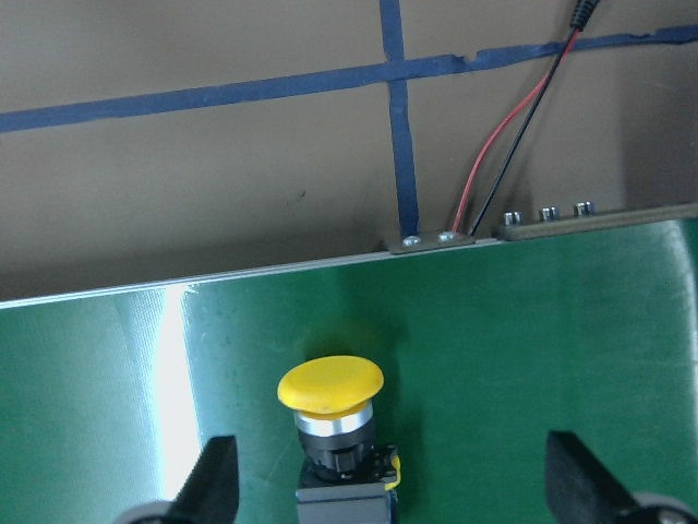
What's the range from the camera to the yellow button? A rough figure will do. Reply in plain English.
8 in or so.
